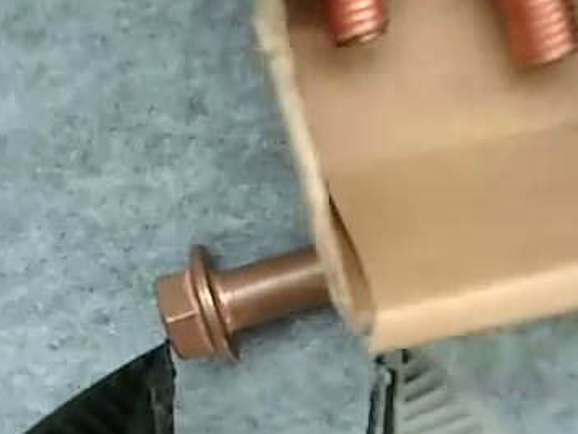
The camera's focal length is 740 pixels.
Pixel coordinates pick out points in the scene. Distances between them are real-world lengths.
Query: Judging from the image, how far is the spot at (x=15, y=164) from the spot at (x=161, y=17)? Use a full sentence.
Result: The distance from the spot at (x=15, y=164) to the spot at (x=161, y=17) is 3.5cm.
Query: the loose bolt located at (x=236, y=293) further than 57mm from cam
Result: Yes.
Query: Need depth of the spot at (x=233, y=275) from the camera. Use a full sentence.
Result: Along the camera's viewing axis, the spot at (x=233, y=275) is 12.2cm out.
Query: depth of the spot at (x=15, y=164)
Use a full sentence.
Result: The distance from the camera to the spot at (x=15, y=164) is 12.2cm.
